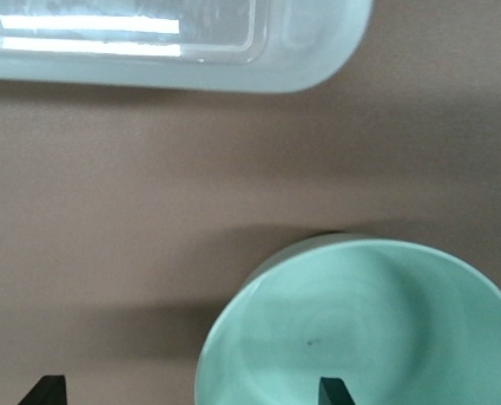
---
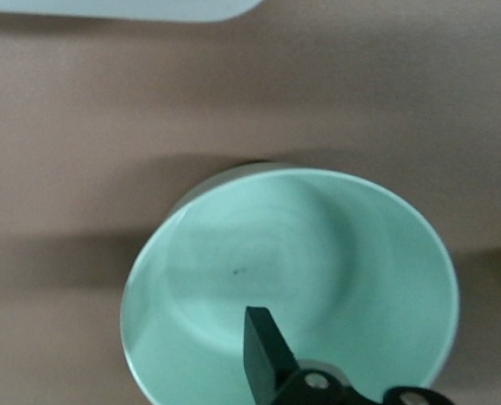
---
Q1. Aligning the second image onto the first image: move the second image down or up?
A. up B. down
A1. B. down

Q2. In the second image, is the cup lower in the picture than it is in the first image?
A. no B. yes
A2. A. no

